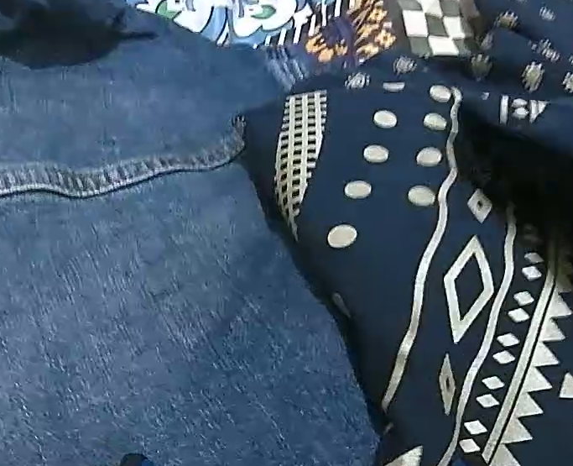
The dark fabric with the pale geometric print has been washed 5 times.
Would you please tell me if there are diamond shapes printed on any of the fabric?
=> Yes, there are pale diamond shapes printed on the dark fabric.
Estimate depth: the surface at 257,26. A rough figure will do. Use a full sentence.
=> From the viewpoint of this photo, the surface at 257,26 is 29cm away.
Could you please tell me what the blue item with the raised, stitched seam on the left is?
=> It is a denim garment, which looks like a pair of jeans.
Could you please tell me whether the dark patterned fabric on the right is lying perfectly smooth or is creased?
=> It is creased, with folds near the upper right.
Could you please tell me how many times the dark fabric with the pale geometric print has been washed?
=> 5 times
